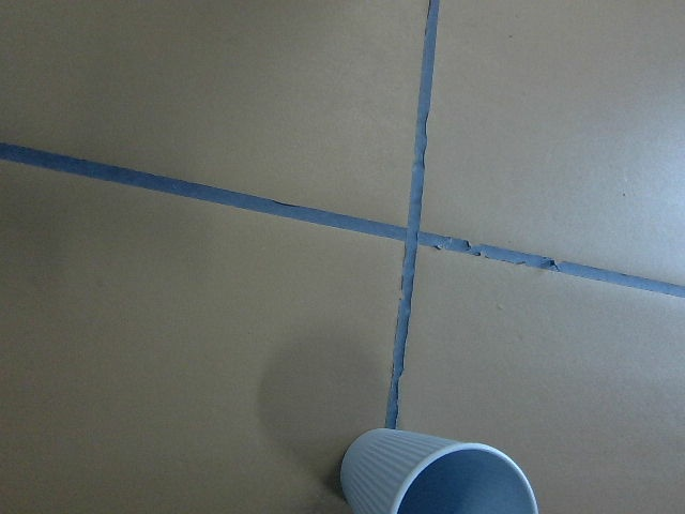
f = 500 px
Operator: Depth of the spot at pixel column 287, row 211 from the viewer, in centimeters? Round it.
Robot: About 33 centimeters
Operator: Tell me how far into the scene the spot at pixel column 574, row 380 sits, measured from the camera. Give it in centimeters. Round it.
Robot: About 40 centimeters
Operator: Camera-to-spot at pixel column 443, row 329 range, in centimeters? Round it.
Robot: About 36 centimeters
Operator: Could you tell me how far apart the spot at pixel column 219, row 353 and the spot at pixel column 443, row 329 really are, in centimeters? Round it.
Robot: About 16 centimeters
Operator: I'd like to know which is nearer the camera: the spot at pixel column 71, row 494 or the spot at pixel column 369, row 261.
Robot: The spot at pixel column 71, row 494
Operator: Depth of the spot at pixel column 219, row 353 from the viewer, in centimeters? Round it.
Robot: About 31 centimeters
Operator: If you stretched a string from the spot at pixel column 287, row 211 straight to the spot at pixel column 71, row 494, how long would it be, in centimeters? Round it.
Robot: About 21 centimeters
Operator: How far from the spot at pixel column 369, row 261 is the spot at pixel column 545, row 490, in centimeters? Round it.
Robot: About 22 centimeters
